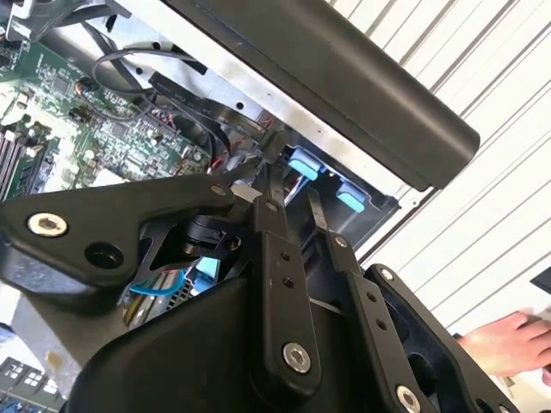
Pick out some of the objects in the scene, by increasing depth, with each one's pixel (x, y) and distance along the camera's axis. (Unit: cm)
1. black cable: [81, 15], 18.4 cm
2. black cable: [119, 54], 20.6 cm
3. black cable: [103, 43], 28.7 cm
4. black cable: [83, 95], 29.9 cm
5. black cable: [212, 143], 30.9 cm
6. green circuit board: [75, 147], 32.3 cm

